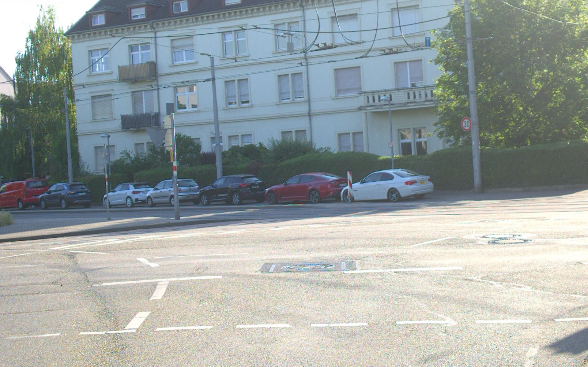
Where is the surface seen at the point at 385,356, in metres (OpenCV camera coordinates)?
(0.72, 1.35, 8.08)

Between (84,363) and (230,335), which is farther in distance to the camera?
(230,335)

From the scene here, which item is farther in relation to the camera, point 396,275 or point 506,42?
point 506,42

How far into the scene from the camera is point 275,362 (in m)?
7.92

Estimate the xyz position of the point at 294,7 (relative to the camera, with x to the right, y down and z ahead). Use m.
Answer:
(0.19, -11.82, 72.21)

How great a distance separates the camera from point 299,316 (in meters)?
10.0

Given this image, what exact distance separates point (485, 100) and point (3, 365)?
136 ft

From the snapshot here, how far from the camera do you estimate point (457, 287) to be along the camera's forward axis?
464 inches

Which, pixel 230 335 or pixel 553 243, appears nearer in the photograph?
pixel 230 335

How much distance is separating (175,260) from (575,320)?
7.84m

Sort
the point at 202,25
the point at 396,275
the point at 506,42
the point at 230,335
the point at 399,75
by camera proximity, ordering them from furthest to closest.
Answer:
the point at 202,25, the point at 399,75, the point at 506,42, the point at 396,275, the point at 230,335

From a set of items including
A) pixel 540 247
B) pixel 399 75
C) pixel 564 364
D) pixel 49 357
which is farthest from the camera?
pixel 399 75

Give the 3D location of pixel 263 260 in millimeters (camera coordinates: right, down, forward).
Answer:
(-418, 1178, 15413)

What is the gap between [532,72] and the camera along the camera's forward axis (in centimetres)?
4770

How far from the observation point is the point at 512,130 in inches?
1951

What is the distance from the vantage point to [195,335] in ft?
29.9

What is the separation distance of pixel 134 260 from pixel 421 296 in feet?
20.7

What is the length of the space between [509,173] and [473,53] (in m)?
7.09

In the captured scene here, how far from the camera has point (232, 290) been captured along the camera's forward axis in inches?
478

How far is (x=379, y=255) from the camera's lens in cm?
1544

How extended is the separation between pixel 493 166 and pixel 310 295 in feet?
114

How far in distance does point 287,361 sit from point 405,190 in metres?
37.2

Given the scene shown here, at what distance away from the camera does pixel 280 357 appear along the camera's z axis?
26.6ft
